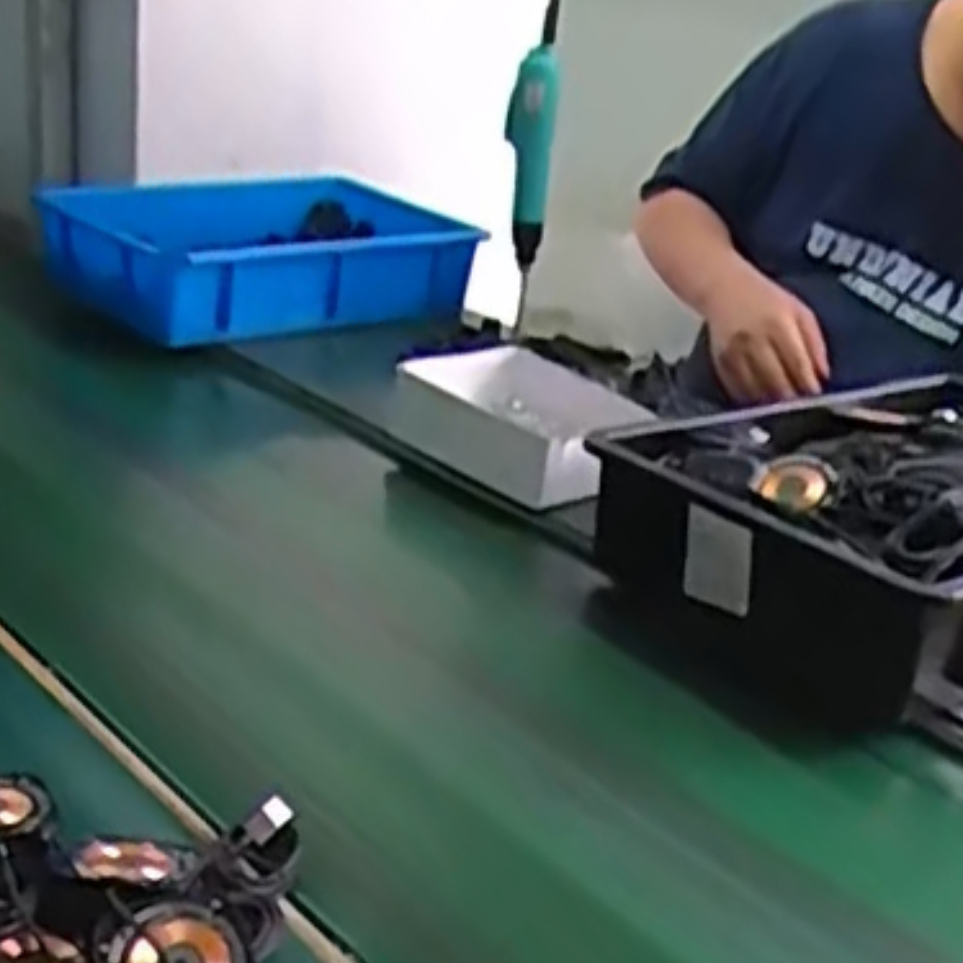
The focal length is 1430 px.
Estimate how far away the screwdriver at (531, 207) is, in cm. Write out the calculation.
Edges: (545, 44), (515, 334)
Actual size across the line of sight ≈ 28.2 cm
Size in pixels = √((545 - 515)² + (334 - 44)²) = 292 px
Depth = focal length × actual size / size in pixels = 1430 × 28.2 / 292 = 138.1 cm
